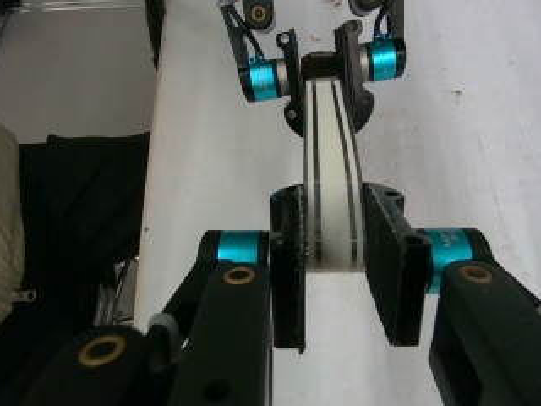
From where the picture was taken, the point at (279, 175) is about 285 mm away.
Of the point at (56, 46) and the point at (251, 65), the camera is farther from the point at (56, 46).
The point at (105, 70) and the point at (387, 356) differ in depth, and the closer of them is the point at (387, 356).
